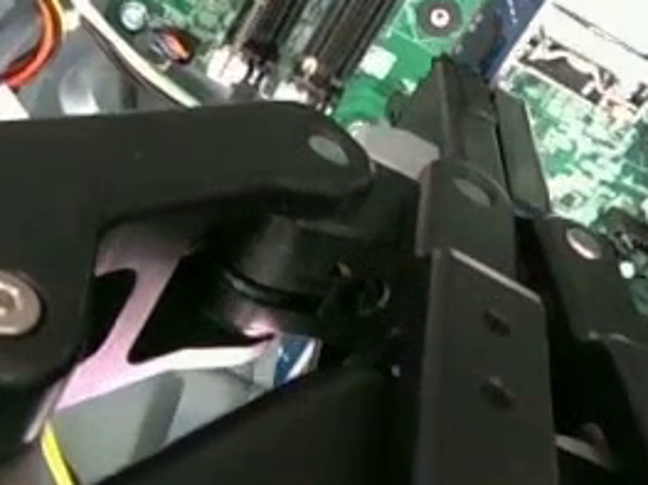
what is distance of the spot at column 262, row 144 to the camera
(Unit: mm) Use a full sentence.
In camera coordinates, the spot at column 262, row 144 has a depth of 112 mm.
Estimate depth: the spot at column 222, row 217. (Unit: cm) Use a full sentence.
The camera sees the spot at column 222, row 217 at a depth of 10.5 cm.
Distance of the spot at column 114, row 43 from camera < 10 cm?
Nope
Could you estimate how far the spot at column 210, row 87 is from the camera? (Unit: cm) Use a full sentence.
Along the camera's viewing axis, the spot at column 210, row 87 is 29.0 cm out.
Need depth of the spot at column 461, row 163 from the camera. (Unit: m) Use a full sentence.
The distance between the lens and the spot at column 461, row 163 is 0.131 m.
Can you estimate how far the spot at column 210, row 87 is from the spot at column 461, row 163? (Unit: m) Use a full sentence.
The estimated distance from the spot at column 210, row 87 to the spot at column 461, row 163 is 0.172 m.
